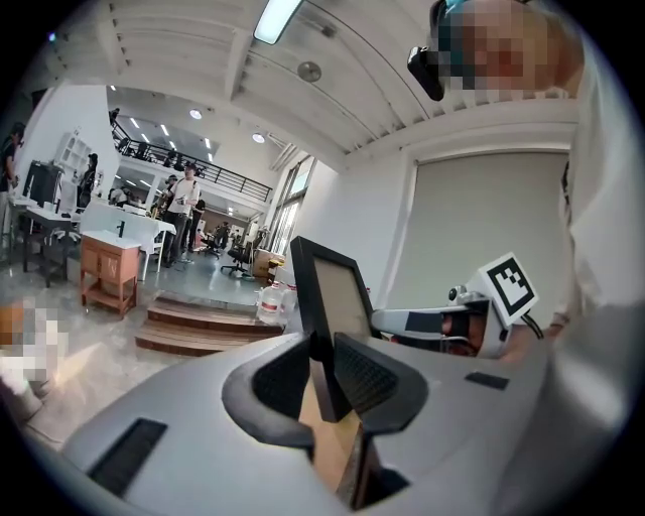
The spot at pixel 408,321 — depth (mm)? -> Approximately 140 mm
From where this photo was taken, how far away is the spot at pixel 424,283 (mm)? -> Approximately 1257 mm
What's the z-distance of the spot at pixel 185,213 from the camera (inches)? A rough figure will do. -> Approximately 83 in
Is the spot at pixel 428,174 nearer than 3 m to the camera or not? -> Yes
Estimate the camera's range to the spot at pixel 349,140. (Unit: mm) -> Approximately 1918 mm
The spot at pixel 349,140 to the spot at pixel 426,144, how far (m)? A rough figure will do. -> Approximately 1.13 m
